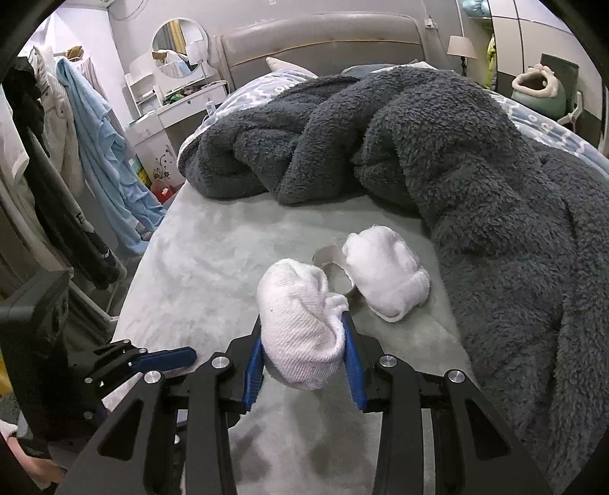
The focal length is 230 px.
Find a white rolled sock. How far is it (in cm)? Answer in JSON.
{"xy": [297, 316], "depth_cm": 9.4}
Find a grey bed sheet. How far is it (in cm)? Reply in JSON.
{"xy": [213, 251], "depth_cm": 27.6}
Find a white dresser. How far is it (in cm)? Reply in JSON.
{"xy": [171, 110], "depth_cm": 112.0}
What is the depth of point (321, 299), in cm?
10.9
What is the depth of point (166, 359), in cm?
15.9
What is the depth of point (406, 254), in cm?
17.1
